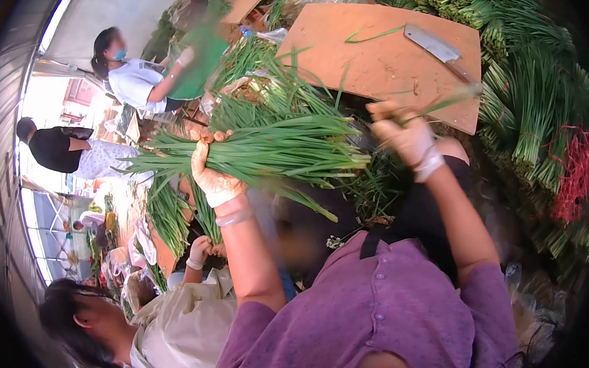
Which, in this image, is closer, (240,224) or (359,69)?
(240,224)

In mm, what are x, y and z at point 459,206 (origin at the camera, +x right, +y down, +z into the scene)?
(248, 38, 240)

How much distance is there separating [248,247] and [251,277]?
0.055 metres

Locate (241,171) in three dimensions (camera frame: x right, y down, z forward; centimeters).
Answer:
(-8.7, -1.9, 33.2)

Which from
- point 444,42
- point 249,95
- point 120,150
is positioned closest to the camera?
point 444,42

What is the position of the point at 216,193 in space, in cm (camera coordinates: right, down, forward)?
(-12.5, 1.7, 31.7)

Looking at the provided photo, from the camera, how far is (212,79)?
0.945 metres

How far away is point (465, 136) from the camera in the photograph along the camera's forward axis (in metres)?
0.639

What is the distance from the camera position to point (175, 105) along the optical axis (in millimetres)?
1077

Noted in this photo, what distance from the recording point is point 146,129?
1779mm

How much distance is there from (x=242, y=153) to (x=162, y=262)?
3.079ft

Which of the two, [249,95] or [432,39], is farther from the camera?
[249,95]

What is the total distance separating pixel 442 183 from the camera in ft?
0.808

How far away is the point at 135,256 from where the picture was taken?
100.8 centimetres

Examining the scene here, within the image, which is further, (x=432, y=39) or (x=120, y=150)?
(x=120, y=150)

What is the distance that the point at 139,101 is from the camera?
82.7 centimetres

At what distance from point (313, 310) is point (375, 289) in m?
0.084

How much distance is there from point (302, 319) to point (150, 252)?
1090 mm

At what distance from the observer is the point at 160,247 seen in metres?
0.877

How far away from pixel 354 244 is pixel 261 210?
0.327 meters

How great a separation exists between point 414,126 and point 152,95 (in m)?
1.183

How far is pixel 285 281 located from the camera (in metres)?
0.683

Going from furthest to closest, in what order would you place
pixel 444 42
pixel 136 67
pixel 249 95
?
pixel 136 67
pixel 249 95
pixel 444 42
